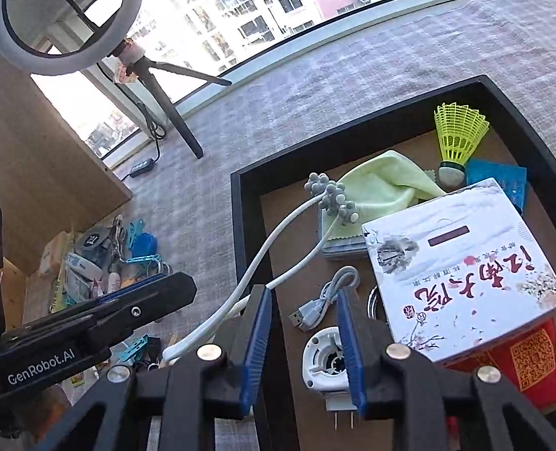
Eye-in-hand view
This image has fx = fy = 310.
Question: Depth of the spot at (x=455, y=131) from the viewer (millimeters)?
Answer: It's roughly 244 millimeters from the lens.

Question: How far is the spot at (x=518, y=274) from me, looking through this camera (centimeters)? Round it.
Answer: Roughly 15 centimeters from the viewpoint.

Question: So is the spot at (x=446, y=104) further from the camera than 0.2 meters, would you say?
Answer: yes

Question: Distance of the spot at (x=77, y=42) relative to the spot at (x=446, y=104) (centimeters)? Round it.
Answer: It's about 55 centimeters.

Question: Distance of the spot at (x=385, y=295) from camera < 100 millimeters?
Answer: no

